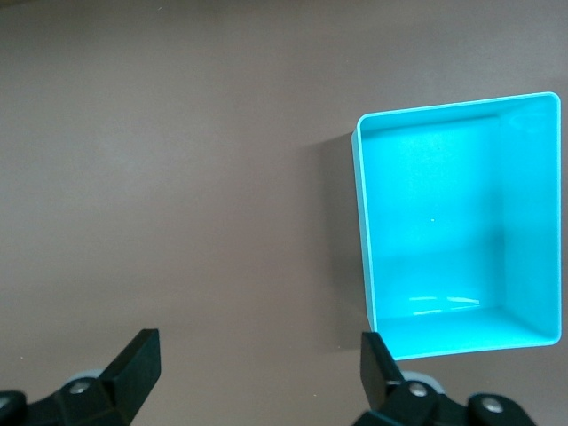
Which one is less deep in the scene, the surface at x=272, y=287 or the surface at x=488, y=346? The surface at x=488, y=346.
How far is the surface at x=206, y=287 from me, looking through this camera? About 54.7 cm.
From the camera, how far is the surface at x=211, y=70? About 50.6 cm.
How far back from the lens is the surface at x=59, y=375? About 57.2 cm.
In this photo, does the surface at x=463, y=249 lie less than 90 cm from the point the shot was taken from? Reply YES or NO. YES.
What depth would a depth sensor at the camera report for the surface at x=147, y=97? About 51.2 cm.
